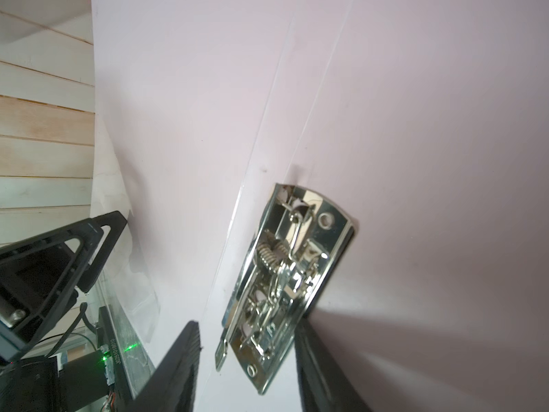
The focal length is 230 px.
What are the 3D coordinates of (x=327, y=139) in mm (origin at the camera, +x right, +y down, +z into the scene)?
(18, -22, 83)

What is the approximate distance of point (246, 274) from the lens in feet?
0.36

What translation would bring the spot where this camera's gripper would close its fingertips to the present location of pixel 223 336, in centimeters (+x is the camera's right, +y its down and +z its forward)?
(-1.6, 1.7, 2.9)

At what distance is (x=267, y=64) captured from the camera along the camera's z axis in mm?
95

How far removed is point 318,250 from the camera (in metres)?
0.09

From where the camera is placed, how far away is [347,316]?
0.08 meters

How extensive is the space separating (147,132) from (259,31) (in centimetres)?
12.9

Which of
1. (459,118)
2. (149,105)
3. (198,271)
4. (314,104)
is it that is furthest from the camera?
(149,105)

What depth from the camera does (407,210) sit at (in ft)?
0.23

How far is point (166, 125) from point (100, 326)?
40.4cm

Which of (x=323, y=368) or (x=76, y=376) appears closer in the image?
(x=323, y=368)

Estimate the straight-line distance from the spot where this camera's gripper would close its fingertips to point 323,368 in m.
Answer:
0.04

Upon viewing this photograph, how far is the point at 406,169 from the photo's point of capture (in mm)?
69

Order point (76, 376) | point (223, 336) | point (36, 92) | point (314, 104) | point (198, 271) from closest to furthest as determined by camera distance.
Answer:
point (314, 104) → point (223, 336) → point (198, 271) → point (76, 376) → point (36, 92)

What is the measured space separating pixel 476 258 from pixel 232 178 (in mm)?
91

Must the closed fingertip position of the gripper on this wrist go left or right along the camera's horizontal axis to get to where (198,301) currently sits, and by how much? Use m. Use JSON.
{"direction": "left", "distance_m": 0.038}

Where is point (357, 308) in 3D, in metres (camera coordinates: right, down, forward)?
(0.027, 0.032, 0.082)

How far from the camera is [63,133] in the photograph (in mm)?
412

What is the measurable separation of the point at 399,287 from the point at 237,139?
8.4cm

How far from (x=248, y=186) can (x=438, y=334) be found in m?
0.08

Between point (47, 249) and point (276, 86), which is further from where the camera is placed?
point (47, 249)

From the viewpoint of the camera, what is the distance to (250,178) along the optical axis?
10.8cm

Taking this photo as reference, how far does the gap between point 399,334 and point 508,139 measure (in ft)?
0.18

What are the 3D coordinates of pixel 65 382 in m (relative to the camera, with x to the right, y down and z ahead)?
(-0.282, 0.225, 0.282)

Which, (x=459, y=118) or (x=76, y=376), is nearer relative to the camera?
(x=459, y=118)

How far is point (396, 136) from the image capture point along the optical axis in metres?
0.07

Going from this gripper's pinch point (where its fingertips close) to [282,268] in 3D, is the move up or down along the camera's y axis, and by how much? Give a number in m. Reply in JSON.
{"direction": "up", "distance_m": 0.025}
